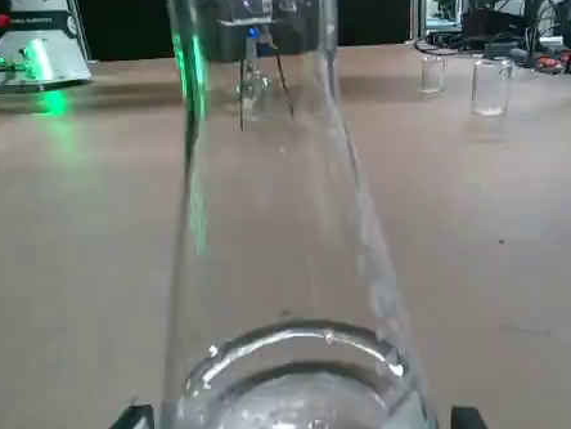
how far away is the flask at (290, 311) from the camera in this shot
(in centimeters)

Roughly 19.9 centimeters

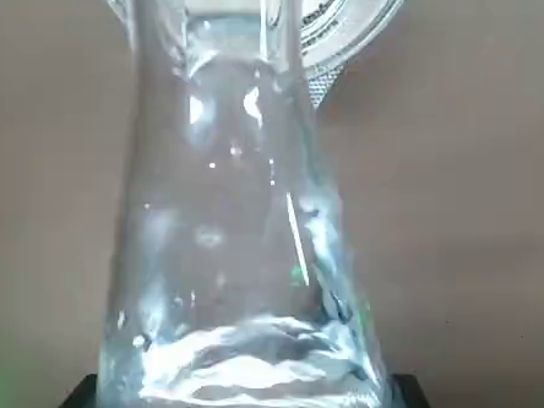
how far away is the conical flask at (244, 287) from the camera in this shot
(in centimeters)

Roughly 25.6 centimeters

